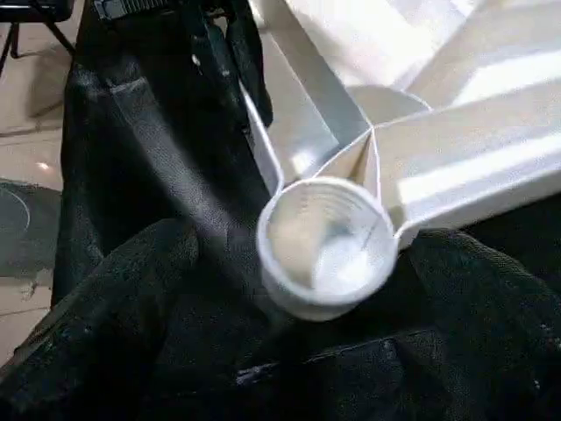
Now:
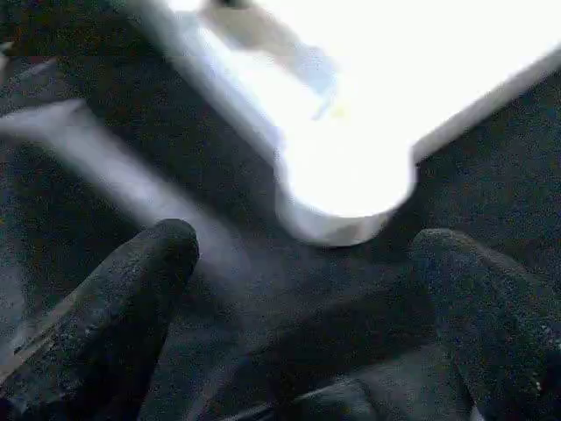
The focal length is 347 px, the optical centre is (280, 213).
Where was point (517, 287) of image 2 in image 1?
on the gripper
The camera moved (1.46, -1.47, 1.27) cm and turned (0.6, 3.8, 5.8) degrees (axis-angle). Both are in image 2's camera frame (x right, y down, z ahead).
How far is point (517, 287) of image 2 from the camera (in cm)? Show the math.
Same point in image 1: it moves with the camera, so can't triangulate
Depth ≈ 6.8 cm
